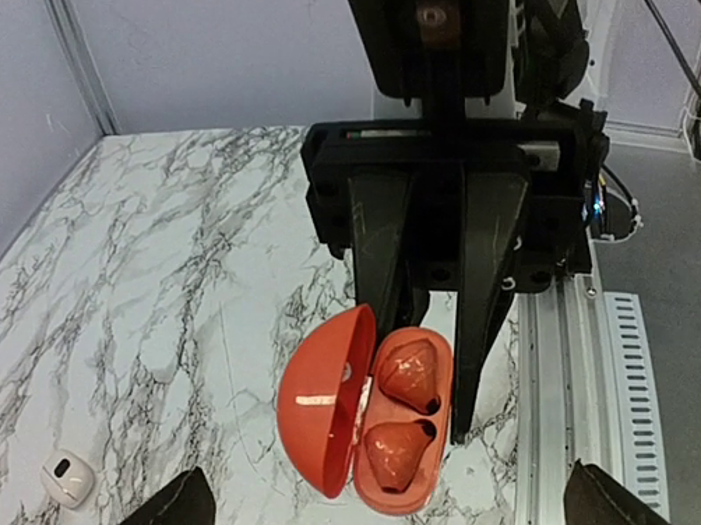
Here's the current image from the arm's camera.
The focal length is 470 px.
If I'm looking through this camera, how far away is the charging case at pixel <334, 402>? Around 9.8 centimetres.
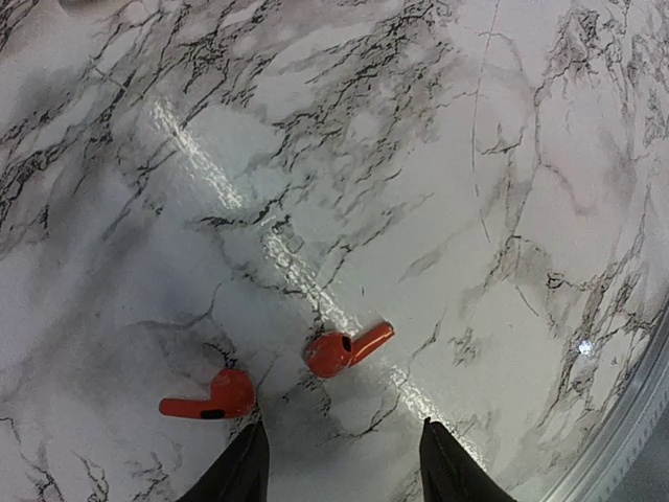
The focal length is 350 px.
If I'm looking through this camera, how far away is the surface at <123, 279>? Around 10.1 centimetres.
